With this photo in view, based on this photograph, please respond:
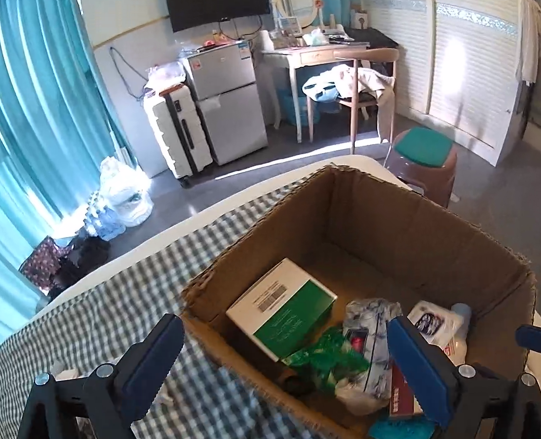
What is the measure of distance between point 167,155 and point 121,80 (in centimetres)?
69.5

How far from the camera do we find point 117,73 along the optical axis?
1319 millimetres

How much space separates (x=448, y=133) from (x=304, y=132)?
125.2 cm

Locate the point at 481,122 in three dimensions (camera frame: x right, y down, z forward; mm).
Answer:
(1600, -818, 1381)

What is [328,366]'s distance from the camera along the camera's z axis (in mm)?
200

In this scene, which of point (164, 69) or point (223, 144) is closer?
point (164, 69)

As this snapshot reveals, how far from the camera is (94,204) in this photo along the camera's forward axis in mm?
1404

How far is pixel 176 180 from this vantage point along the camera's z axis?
174.4cm

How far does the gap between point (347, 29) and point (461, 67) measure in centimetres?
98.8

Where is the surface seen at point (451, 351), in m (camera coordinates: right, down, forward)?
(0.175, 0.124, 0.178)

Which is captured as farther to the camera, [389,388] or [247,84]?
[247,84]

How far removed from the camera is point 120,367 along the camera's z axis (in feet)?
0.207

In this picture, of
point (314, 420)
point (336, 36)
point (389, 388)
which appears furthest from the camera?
point (336, 36)

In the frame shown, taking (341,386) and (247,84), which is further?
(247,84)

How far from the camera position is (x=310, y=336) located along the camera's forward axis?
0.762 feet

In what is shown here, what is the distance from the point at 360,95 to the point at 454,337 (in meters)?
1.457

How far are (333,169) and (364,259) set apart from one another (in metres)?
0.145

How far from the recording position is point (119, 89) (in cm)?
139.6

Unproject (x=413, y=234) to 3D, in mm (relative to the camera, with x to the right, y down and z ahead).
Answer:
(164, 14, 262)

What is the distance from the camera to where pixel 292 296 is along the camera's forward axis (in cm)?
23.8

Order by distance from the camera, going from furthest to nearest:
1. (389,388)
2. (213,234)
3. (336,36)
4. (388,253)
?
(336,36)
(213,234)
(388,253)
(389,388)

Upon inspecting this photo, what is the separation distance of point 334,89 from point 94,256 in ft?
5.740

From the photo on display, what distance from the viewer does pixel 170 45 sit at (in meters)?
1.372
